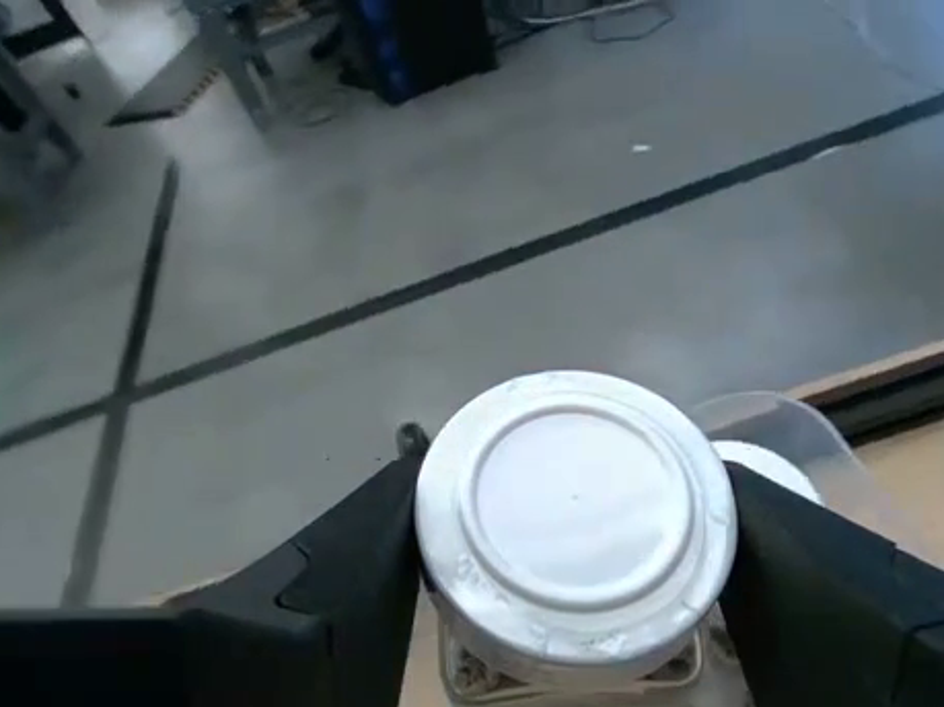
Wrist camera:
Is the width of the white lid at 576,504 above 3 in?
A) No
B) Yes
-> A
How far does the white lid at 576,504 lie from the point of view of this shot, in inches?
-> 4 in
